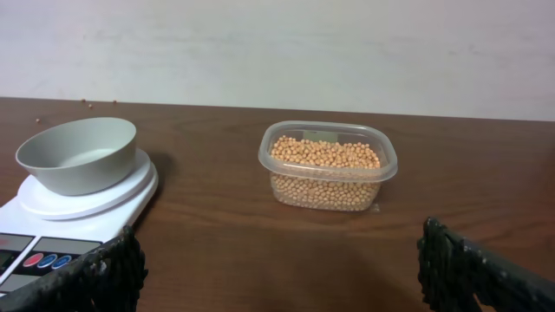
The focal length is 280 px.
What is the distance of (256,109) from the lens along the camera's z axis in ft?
2.00

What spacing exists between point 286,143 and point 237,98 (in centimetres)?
27.6

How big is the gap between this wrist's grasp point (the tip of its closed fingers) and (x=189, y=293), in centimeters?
20.0

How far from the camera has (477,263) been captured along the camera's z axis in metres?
0.07

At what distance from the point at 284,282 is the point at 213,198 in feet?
0.48

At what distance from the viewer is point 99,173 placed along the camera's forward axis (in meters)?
0.29

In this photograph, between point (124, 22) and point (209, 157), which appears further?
point (124, 22)

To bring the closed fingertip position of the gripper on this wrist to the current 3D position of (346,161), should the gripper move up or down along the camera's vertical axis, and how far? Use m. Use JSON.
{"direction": "up", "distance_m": 0.026}

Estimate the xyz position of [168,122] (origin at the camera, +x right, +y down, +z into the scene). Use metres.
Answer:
(-0.210, -0.063, 0.555)

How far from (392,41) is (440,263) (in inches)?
21.27

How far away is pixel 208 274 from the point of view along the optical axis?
271mm

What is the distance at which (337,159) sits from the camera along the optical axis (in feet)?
1.13

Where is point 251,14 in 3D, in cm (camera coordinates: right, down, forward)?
(-4.4, -26.2, 52.3)

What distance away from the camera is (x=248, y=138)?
504 millimetres

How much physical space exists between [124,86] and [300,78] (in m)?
0.39

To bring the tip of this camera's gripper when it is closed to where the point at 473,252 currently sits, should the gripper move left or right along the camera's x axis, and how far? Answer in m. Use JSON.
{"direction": "right", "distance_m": 0.050}

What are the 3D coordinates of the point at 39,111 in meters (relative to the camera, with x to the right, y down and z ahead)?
(-0.513, -0.094, 0.607)

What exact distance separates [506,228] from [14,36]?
2.972ft

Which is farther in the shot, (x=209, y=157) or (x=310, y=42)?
(x=310, y=42)

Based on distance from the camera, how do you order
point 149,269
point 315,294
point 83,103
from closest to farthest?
point 315,294
point 149,269
point 83,103

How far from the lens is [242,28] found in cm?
53.5

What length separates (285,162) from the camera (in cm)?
30.8

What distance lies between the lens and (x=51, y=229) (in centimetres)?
28.9

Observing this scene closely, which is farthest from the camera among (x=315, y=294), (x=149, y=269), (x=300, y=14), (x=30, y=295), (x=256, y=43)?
(x=256, y=43)

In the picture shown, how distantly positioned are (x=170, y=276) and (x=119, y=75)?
0.50 meters

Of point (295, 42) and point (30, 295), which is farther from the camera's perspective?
point (295, 42)

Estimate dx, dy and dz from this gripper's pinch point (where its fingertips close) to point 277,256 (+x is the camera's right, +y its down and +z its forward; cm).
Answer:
(0.2, 7.0, 19.5)
